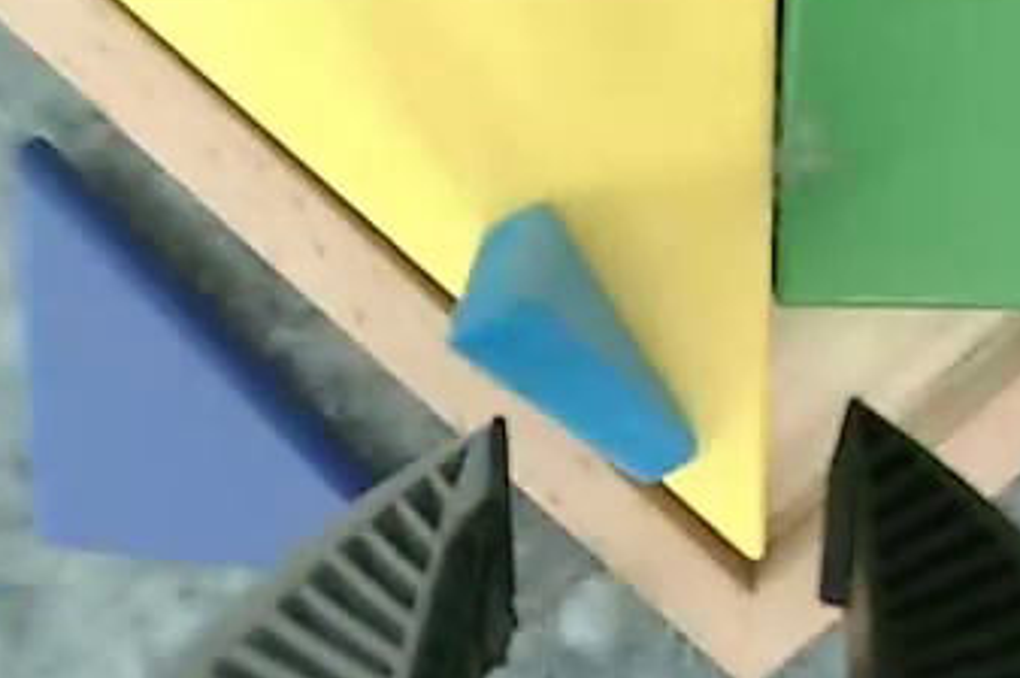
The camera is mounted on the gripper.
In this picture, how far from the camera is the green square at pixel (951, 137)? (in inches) 5.7 inches
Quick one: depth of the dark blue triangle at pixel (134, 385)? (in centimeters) 15.5 centimeters
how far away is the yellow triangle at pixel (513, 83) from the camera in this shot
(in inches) 5.6 inches
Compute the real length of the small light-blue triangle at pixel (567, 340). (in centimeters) 3.3 centimeters
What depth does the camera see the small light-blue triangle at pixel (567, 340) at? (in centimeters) 13.6 centimeters
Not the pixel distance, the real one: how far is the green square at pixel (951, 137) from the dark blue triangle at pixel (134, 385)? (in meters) 0.095 meters
